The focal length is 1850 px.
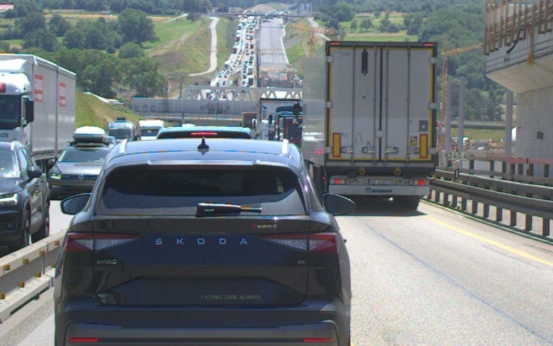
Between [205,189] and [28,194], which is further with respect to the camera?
[28,194]

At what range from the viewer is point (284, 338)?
10.3 metres

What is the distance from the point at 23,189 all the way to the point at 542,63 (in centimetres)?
2991

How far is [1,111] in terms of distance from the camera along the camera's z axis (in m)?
56.7

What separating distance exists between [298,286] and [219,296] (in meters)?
0.46

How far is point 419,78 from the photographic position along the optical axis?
141 ft

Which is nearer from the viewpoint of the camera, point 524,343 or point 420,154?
point 524,343

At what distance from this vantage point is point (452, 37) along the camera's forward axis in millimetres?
42862

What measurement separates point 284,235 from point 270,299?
1.24ft

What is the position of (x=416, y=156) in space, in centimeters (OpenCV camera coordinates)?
(324, -39, 4293)

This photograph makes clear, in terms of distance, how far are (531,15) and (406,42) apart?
44.3ft

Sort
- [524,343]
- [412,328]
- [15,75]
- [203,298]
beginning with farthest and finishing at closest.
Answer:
[15,75] > [412,328] > [524,343] > [203,298]

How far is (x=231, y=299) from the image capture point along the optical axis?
10458 millimetres

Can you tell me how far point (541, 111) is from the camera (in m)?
61.4

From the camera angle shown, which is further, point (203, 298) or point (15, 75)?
point (15, 75)

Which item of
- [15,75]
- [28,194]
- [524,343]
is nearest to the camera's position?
[524,343]

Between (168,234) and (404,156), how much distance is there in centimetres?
3275

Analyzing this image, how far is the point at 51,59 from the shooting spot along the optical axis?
56814 millimetres

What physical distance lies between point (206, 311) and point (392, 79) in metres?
32.8

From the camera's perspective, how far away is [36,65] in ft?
185

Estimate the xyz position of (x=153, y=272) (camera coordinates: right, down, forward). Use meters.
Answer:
(-0.69, 0.55, 10.34)

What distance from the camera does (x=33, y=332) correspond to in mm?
15671

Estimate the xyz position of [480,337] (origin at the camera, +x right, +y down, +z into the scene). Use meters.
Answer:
(1.71, 1.37, 15.59)
